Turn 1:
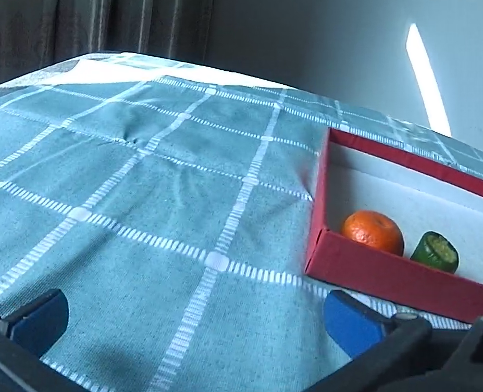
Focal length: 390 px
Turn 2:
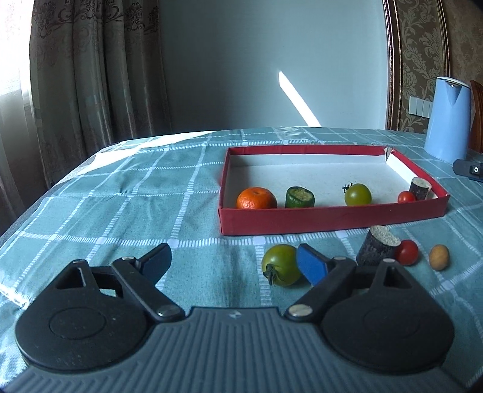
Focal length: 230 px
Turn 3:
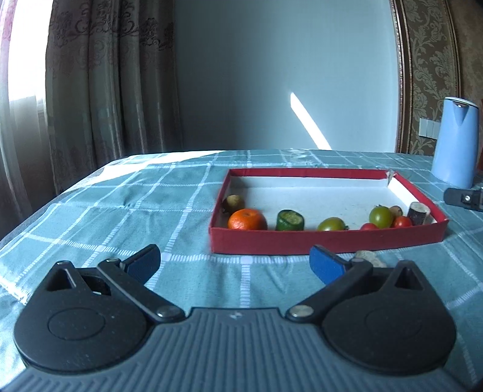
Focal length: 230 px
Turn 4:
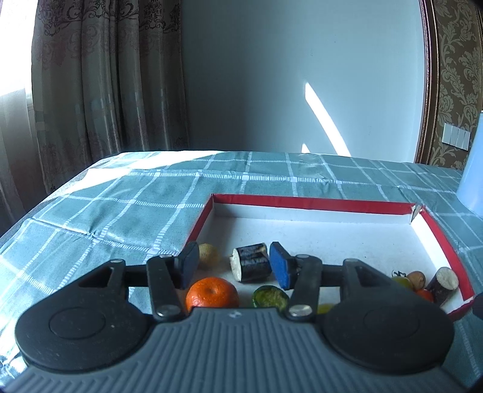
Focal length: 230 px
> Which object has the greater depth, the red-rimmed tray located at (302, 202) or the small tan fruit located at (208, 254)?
The red-rimmed tray
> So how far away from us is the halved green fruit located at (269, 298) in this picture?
164 mm
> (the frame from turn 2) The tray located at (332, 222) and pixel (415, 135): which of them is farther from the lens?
Pixel (415, 135)
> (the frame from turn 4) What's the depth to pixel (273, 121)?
1070 mm
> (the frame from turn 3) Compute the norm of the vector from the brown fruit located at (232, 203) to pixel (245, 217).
56 mm
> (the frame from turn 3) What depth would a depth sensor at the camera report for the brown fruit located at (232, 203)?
297 mm
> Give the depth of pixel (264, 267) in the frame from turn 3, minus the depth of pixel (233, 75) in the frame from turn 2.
-868 mm
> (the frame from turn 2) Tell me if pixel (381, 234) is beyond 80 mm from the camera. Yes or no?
Yes
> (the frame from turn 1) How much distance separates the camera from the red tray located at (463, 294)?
204 mm
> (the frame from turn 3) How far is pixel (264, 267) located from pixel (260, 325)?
169 mm
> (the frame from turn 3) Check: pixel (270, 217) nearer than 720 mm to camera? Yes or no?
Yes
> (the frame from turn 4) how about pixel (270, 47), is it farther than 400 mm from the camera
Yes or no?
Yes
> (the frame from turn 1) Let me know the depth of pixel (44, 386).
60 mm
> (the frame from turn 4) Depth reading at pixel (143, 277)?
91 mm
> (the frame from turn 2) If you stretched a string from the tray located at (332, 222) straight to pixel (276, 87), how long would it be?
1030 mm
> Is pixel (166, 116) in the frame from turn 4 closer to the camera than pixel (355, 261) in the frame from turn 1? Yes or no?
No
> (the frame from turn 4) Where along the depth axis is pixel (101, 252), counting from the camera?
244 mm
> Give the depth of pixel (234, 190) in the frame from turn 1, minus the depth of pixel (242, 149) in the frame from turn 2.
-80 mm
